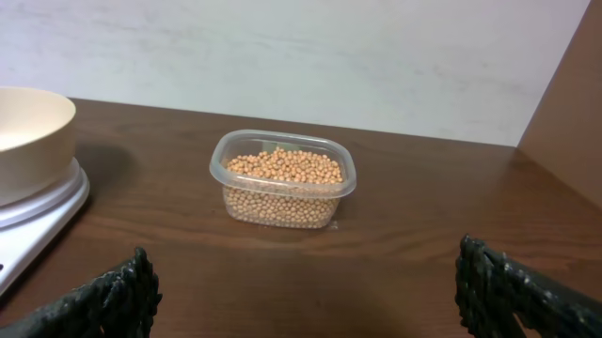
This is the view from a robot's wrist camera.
### What forward advance puts the fingertips level with the scale at <34, 217>?
Something like 16.3 centimeters.

### how far is the bowl at <36, 111> in front of gripper along the direction its pointing
That'd be 25.5 centimeters.

### Is the scale at <34, 217> to the gripper's left or to its right?
Pretty sure it's left.

